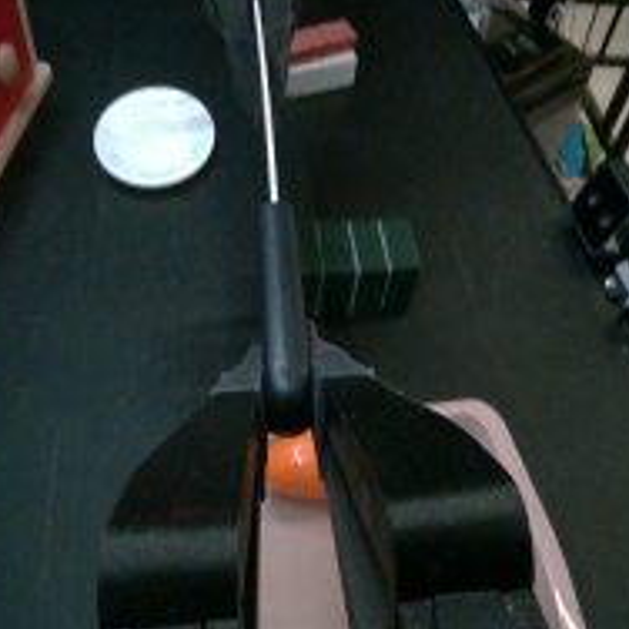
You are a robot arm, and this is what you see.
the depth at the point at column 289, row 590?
Looking through the camera, the point at column 289, row 590 is about 27.1 cm away.

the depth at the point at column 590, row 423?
Looking through the camera, the point at column 590, row 423 is about 35.5 cm away.

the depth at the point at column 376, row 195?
Looking through the camera, the point at column 376, row 195 is about 43.1 cm away.

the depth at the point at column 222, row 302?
Looking through the camera, the point at column 222, row 302 is about 35.6 cm away.

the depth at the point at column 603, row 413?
Looking through the camera, the point at column 603, row 413 is about 36.0 cm away.

